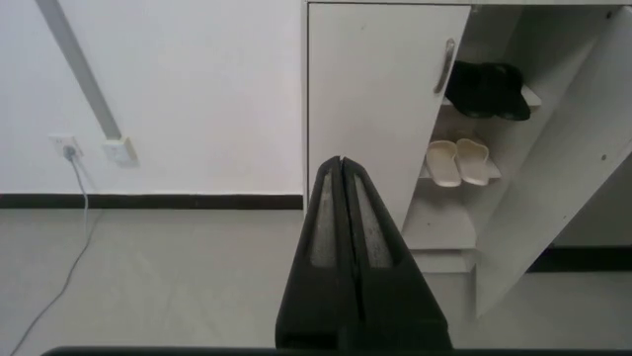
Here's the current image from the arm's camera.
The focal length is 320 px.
Q1. Please tell me whether the spot at pixel [613, 161] or the spot at pixel [231, 269] is farther from the camera.
A1. The spot at pixel [231, 269], by depth.

Q2. Find the distance between the spot at pixel [198, 80] and the camera.
A2. I'd estimate 0.817 m.

Q3. What distance is the spot at pixel [28, 26] from the camera at?
A3. Its depth is about 0.728 m.

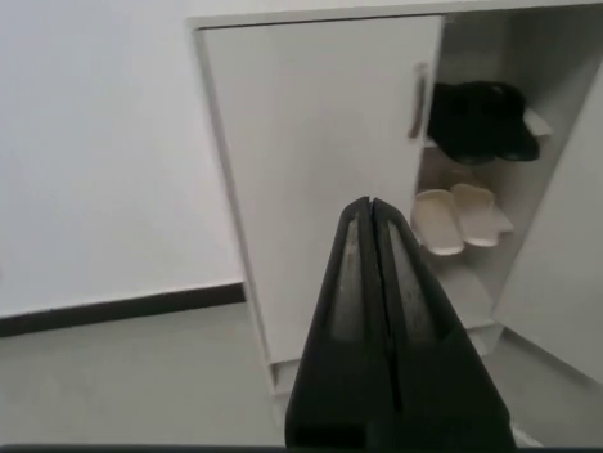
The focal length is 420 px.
Q4. Please tell me whether the spot at pixel [109, 318] or the spot at pixel [104, 189] is farther from the camera.
A4. The spot at pixel [109, 318], by depth.

Q5. Find the distance between the spot at pixel [369, 68] and the camera.
A5. I'd estimate 0.420 m.

Q6. What distance is the spot at pixel [145, 362] from the camera at?
A6. Its depth is about 0.965 m.

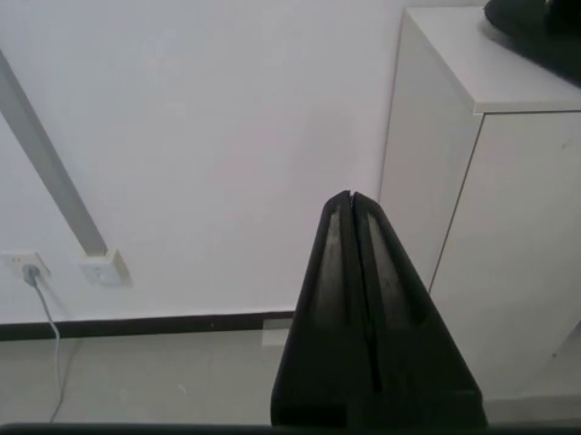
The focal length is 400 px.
Q7. Please tell me whether the spot at pixel [528, 196] or the spot at pixel [504, 106] is farther from the camera.
A7. The spot at pixel [528, 196], by depth.

Q8. Find the distance between the spot at pixel [241, 370] and the camera.
A8. I'd estimate 0.927 m.

Q9. What distance is the spot at pixel [179, 247] from the camera at?
A9. Its depth is about 0.798 m.

